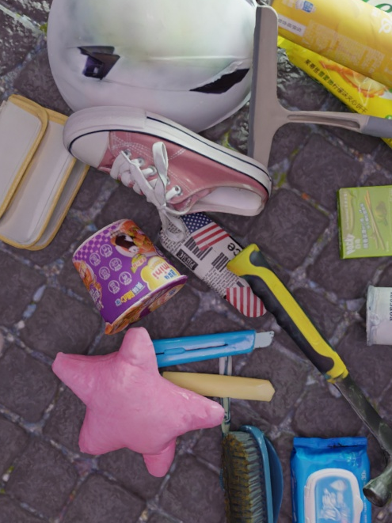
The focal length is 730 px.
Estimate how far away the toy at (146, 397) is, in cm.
84.3
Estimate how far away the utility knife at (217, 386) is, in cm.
86.6
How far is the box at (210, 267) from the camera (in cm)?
86.6
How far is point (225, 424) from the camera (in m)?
0.868
